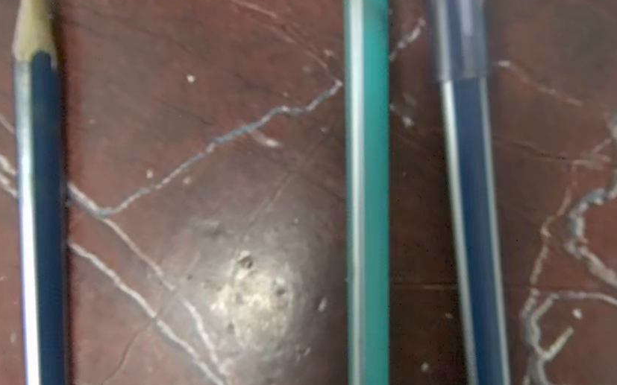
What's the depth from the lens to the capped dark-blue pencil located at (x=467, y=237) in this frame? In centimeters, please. 9
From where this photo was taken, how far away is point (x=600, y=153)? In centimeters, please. 8
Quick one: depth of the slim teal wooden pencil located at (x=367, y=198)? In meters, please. 0.09
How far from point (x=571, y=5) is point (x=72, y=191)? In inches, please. 4
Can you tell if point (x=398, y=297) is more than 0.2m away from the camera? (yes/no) no
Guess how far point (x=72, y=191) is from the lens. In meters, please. 0.10
